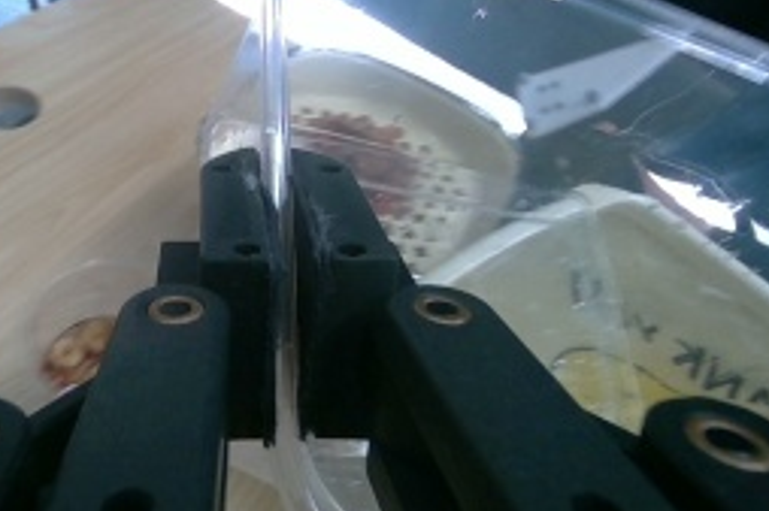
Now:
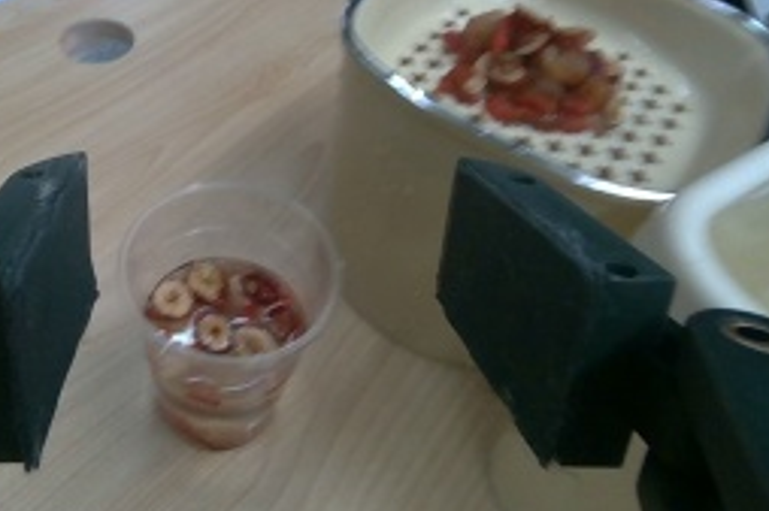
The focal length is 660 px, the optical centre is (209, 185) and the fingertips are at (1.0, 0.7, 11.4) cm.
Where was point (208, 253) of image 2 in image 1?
[98, 313]
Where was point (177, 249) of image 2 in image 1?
[73, 309]
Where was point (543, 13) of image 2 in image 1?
[366, 115]
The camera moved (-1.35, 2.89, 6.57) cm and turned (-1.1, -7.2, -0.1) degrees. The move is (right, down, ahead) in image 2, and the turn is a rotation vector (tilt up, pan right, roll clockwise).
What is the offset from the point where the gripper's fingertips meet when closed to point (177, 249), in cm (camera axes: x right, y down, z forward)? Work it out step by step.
In image 1: (73, 309)
Lens distortion: small
Corrected for the turn = (73, 309) rotated by (1.1, 7.2, 0.1) degrees = (158, 294)
Disparity in y = 294 - 249 = 45 px
Pixels from centre = 294 - 185 = 109 px
Depth = (focal length * move down - pixels from centre * move ahead) / disparity = (660 * 2.89 - 109 * 6.57) / 45 = (1907.4 - 716.13) / 45 = 1191.27 / 45 = 26.5 cm
Right of the camera = (x - centre x) * depth / focal length = (177 - 209) * 26.5 / 660 = -1.3 cm
Down from the camera = (y - centre y) * depth / focal length = (249 - 185) * 26.5 / 660 = 2.6 cm
From the fingertips = (right, down, depth) - fingertips = (-1.3, 2.6, 26.5) - (1.0, 0.7, 11.4) = (-2.3, 1.9, 15.1) cm
Would the fingertips close on that exact spot? no
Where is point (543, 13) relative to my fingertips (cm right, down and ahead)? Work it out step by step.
In image 1: (366, 115)
Lens distortion: small
Corrected for the turn = (366, 115) rotated by (1.1, 7.2, 0.1) degrees = (457, 99)
Disparity in x = 457 - 543 = -86 px
Pixels from centre = 457 - 209 = 248 px
Depth = (focal length * move right - pixels from centre * move ahead) / disparity = (660 * (-1.35) - 248 * 6.57) / (-86) = (-891 - 1629.36) / (-86) = -2520.36 / (-86) = 29.3 cm
Right of the camera ≈ 15.0 cm
Down from the camera ≈ -7.7 cm
From the fingertips = (right, down, depth) - fingertips = (15.0, -7.7, 29.3) - (1.0, 0.7, 11.4) = (14.0, -8.4, 17.9) cm
Would the fingertips close on that exact spot? no
